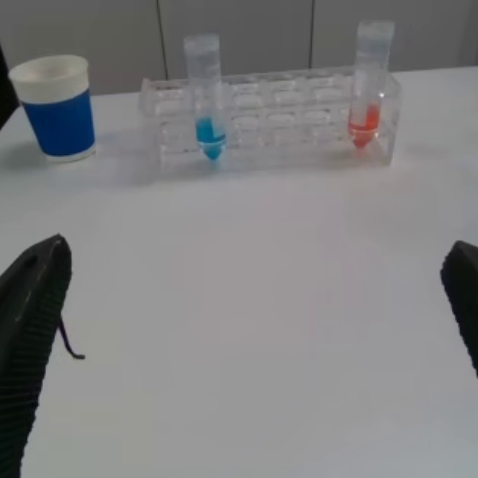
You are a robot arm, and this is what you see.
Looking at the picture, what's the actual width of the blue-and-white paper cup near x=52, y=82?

6.3 centimeters

